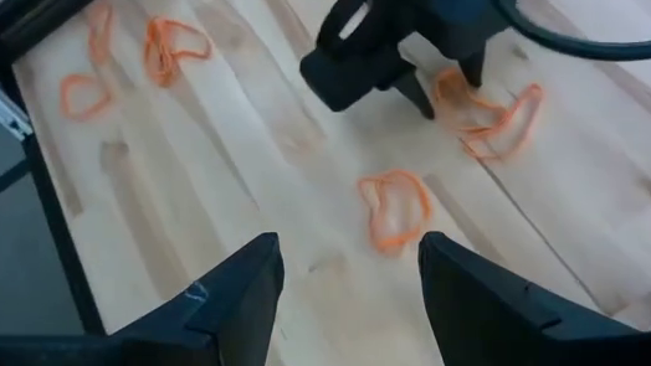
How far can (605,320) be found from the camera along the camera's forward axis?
6.3cm

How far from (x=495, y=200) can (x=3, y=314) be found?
5.763 feet

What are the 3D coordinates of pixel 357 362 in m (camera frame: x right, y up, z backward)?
(0.025, -0.140, -0.313)

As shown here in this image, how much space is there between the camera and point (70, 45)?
476mm

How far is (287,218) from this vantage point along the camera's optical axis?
1.165ft

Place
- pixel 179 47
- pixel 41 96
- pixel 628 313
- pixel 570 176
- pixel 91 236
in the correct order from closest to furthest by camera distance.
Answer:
1. pixel 628 313
2. pixel 570 176
3. pixel 91 236
4. pixel 179 47
5. pixel 41 96

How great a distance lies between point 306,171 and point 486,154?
152 mm

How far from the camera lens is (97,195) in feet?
1.353

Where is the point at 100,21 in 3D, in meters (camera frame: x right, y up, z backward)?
(-0.268, 0.192, -0.473)

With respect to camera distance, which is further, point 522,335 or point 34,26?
point 34,26

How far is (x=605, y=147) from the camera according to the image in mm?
307

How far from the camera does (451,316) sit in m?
0.087

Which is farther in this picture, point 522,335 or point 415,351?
point 415,351

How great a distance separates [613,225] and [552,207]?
0.041 m

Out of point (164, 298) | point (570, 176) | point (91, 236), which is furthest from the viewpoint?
point (91, 236)

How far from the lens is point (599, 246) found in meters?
0.292

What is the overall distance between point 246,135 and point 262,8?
141mm

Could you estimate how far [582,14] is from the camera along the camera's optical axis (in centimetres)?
33.5

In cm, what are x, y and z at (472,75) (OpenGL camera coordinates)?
(12.1, 8.9, -33.2)

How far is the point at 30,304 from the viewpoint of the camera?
1.394 meters

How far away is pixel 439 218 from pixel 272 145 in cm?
16.2

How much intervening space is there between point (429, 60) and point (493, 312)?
1.058 ft

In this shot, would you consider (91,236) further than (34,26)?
No
